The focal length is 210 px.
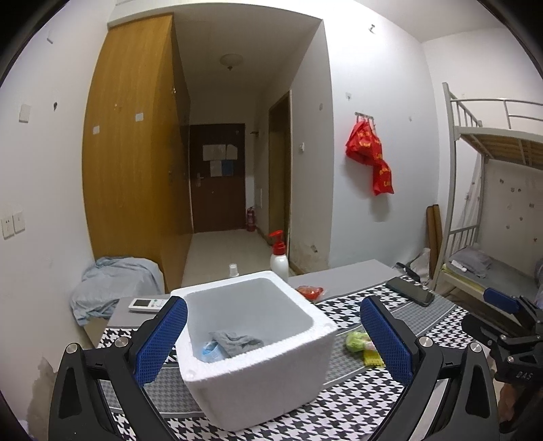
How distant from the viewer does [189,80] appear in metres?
2.303

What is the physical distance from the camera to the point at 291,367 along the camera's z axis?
0.637ft

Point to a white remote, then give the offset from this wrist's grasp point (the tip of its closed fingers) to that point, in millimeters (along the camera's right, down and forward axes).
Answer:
[148, 304], offset (-337, 148, 340)

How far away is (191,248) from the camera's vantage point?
3.079 m

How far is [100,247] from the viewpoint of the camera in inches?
46.24

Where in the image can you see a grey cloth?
(238,342)

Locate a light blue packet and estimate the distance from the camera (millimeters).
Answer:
(209,351), 272 millimeters

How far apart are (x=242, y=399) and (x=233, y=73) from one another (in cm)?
336.2

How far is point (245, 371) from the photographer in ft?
0.544

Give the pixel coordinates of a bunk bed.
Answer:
(454, 169)

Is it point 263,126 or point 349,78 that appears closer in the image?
point 349,78

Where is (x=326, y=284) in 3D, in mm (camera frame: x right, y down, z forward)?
(166, 149, 626)

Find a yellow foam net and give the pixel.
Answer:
(372,358)

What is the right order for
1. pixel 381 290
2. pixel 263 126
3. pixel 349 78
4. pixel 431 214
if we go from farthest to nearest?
pixel 263 126 > pixel 431 214 > pixel 349 78 > pixel 381 290

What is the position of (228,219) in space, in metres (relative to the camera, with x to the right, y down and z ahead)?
(-0.876, -0.323, 4.008)

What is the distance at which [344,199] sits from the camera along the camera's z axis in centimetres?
152.8

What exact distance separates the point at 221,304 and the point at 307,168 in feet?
5.676

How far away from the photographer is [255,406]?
19.0 cm

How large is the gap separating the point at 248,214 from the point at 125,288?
311.9 cm

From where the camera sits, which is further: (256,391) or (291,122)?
(291,122)

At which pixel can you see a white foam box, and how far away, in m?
(268, 370), 0.179 m

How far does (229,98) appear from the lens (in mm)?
3308

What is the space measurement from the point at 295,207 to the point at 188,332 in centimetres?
207.1
